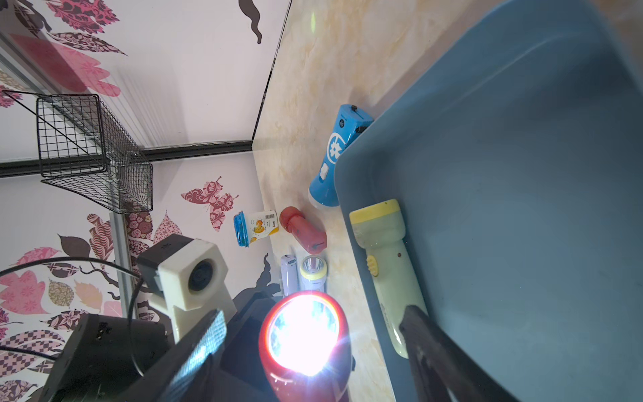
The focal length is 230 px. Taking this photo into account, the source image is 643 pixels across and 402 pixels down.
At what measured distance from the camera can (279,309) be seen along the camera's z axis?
124 millimetres

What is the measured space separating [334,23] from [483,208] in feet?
0.82

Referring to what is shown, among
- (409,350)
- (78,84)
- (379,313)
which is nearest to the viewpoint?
(409,350)

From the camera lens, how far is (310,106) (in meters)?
0.36

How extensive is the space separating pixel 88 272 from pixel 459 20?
96.9 cm

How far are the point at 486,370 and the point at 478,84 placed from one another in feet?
0.61

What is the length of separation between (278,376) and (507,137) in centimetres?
16.9

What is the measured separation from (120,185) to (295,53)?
635mm

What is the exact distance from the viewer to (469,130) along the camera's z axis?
149mm

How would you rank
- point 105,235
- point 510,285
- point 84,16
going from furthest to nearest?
point 105,235
point 84,16
point 510,285

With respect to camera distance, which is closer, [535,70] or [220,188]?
[535,70]

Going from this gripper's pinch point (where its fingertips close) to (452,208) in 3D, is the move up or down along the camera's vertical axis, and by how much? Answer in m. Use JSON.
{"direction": "up", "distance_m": 0.041}

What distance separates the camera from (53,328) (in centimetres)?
61.5

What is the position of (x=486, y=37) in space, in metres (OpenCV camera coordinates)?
(0.085, -0.071, 0.110)

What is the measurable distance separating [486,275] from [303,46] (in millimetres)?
358

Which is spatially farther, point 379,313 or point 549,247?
point 379,313

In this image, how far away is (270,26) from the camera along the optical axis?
43.9 cm

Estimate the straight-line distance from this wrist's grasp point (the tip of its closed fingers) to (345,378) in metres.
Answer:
0.03

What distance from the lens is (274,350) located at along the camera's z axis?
10.5 centimetres

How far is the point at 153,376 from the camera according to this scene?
6.2 centimetres

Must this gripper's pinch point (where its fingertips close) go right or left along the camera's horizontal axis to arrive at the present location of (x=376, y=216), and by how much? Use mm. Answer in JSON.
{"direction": "right", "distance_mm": 55}

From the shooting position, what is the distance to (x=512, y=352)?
0.480 feet

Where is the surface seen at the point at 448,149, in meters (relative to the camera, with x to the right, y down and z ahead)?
(0.099, -0.030, 0.164)

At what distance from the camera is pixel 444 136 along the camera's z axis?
16.6 centimetres

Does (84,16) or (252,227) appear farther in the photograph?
(252,227)

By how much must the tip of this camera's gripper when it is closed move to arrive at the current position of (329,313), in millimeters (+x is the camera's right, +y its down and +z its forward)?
(7, 8, 22)

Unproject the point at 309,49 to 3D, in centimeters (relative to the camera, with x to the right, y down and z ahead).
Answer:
(-0.5, -20.1, 33.6)
